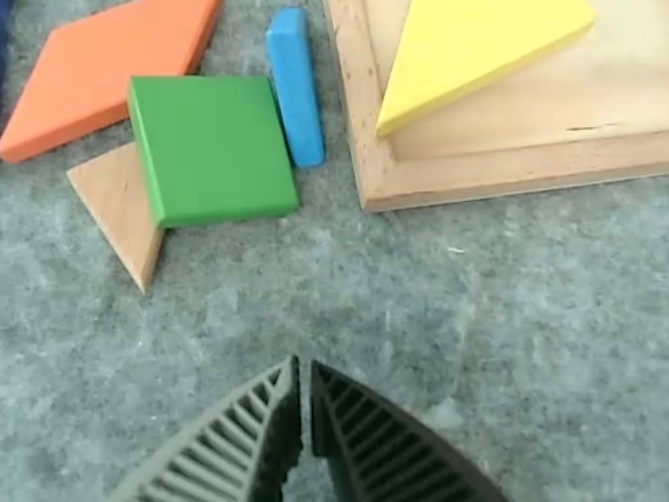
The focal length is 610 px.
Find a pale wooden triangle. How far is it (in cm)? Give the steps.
Position in the image: (122, 212)
Edges: (99, 155), (152, 272)
Span in pixels = √((152 − 99)² + (272 − 155)²) = 128 px
Physical span ≈ 3.3 cm
Depth = focal length × physical span ÷ span in pixels = 610 × 3.3 ÷ 128 = 15.7 cm
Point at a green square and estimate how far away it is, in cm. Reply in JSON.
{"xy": [210, 149], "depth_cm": 15.2}
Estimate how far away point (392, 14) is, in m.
0.170
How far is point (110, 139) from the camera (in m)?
0.157
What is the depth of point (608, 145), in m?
0.168
